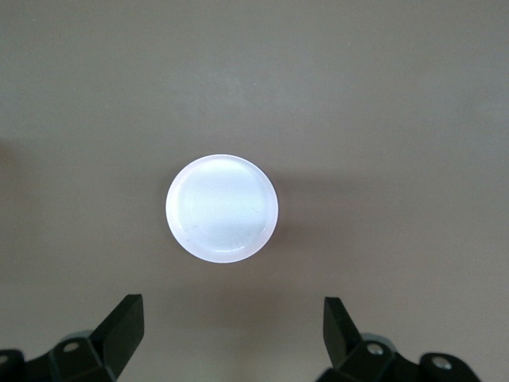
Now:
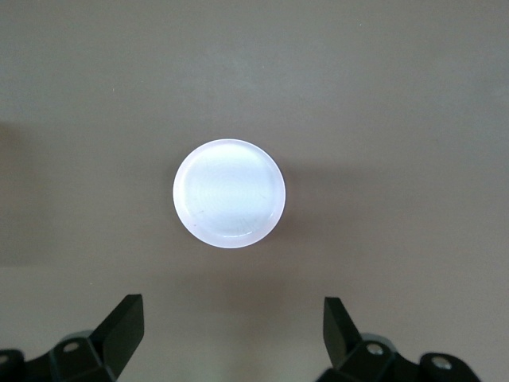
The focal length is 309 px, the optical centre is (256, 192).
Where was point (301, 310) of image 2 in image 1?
[295, 324]
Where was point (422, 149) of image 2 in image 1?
[411, 162]
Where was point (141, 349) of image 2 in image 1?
[133, 367]
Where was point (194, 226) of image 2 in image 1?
[187, 241]
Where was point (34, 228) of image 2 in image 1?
[25, 245]
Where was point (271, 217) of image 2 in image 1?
[264, 232]
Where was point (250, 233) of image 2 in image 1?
[243, 247]
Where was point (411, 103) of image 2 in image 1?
[399, 118]
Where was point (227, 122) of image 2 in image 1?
[219, 138]
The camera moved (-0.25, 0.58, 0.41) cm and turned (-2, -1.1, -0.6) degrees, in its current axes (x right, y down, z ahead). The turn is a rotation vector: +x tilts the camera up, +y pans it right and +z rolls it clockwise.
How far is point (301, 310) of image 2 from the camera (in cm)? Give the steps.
In image 1: (295, 324)
Lens distortion: small
With the camera's turn undone = (295, 324) rotated by (2, 1.1, 0.6) degrees = (299, 312)
Parallax in x = 299 − 301 = -2 px, too small to triangulate
Estimated depth ≈ 56.9 cm
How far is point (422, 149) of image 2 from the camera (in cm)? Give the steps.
In image 1: (411, 162)
Lens distortion: small
With the camera's turn undone = (411, 162) rotated by (2, 1.1, 0.6) degrees = (419, 152)
Parallax in x = 419 − 422 = -3 px, too small to triangulate
Estimated depth ≈ 50.2 cm
